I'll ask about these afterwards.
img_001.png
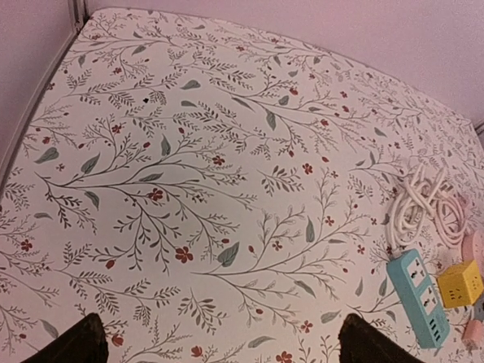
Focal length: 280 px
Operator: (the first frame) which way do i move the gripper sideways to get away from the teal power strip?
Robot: left
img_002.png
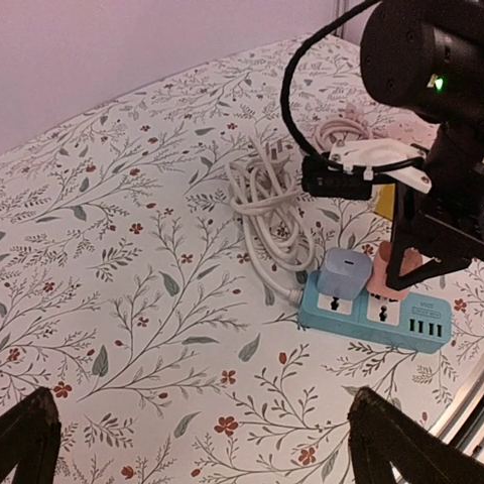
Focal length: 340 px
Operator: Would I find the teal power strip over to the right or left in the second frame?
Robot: right
